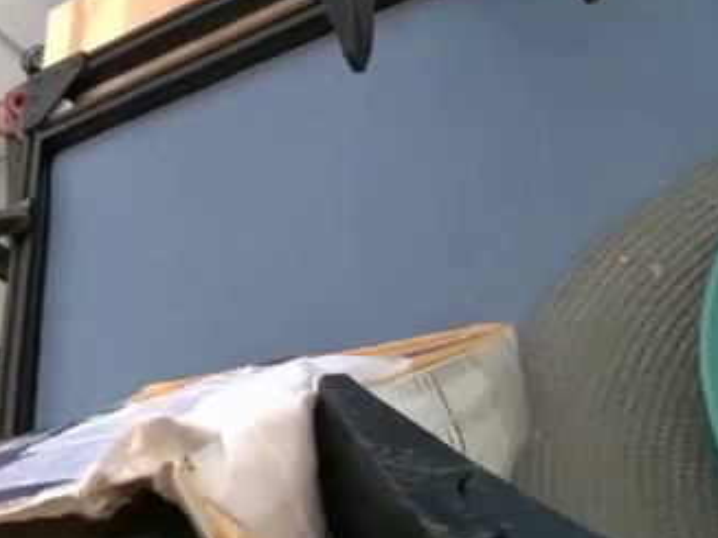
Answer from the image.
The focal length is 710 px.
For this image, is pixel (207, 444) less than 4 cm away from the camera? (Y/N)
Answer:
N
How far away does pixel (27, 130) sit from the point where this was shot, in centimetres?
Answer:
Approx. 53.5 cm
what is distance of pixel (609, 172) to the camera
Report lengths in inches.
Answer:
Approx. 14.8 in
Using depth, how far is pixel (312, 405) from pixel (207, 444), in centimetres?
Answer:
Approx. 2.2 cm
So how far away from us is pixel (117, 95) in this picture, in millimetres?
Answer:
Approx. 526 mm
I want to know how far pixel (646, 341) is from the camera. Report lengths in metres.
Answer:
Approx. 0.331 m
